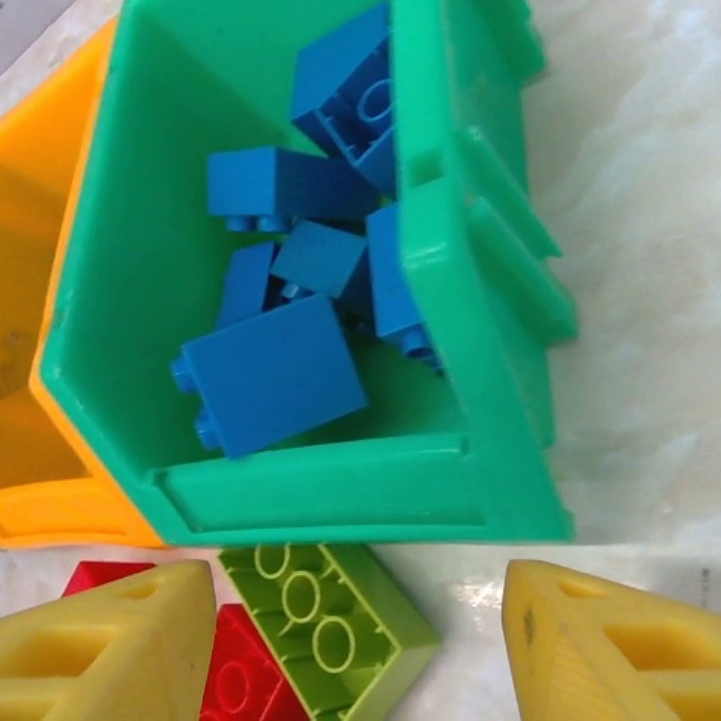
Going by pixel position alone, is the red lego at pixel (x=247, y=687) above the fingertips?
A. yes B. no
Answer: B.
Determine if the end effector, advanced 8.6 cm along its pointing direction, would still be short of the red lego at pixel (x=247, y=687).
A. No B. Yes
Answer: A.
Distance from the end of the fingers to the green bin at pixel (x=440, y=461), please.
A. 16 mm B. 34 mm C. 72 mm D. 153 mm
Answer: B.
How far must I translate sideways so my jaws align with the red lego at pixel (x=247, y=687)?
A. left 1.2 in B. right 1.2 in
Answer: A.
